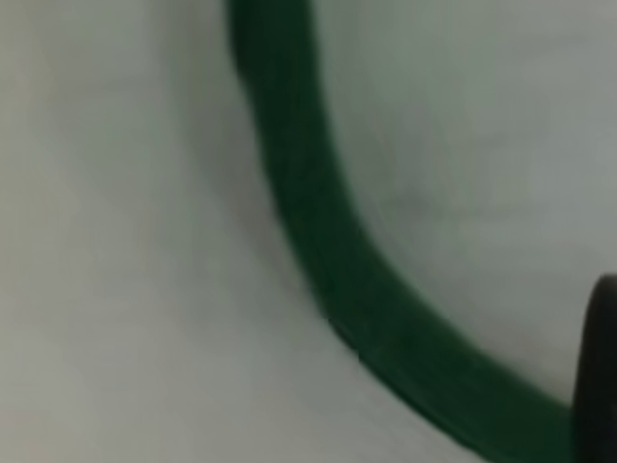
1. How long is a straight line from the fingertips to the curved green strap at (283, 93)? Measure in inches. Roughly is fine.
4 inches
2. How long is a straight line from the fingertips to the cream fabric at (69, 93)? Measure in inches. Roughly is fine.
4 inches
